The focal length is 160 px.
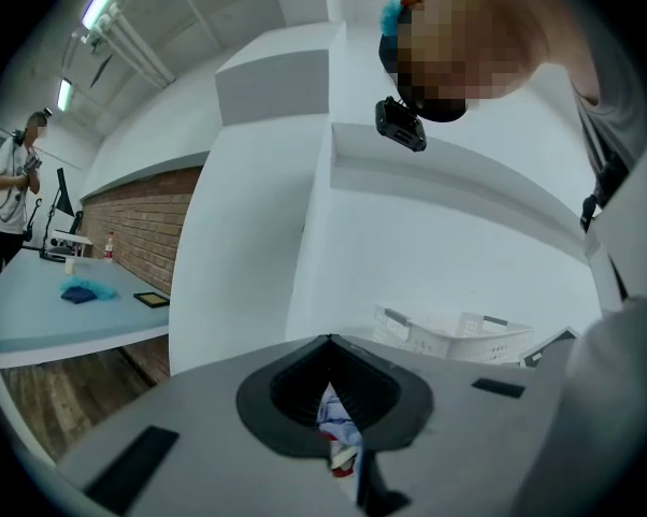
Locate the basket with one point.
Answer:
(451,330)

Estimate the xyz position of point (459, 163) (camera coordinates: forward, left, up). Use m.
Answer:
(0.420, -0.476, 0.333)

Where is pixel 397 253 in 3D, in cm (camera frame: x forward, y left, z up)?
(49.8, -23.8, 1.7)

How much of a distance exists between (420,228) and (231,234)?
574 mm

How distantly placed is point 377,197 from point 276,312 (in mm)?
478

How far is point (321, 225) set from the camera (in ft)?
1.629

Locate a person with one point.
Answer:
[11, 189]

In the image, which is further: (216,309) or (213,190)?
(213,190)

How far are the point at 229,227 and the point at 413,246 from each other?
54.8 centimetres

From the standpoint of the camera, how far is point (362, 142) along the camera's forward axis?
0.466m

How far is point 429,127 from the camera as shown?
365 mm

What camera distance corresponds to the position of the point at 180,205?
0.653 metres

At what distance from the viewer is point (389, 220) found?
0.513 metres

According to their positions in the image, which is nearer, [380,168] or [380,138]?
[380,138]

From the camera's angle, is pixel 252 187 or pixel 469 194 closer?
pixel 252 187

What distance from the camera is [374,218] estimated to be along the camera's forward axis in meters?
0.520

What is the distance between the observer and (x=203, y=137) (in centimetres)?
51.9

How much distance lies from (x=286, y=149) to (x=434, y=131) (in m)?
0.451

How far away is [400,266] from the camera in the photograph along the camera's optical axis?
19.38 inches
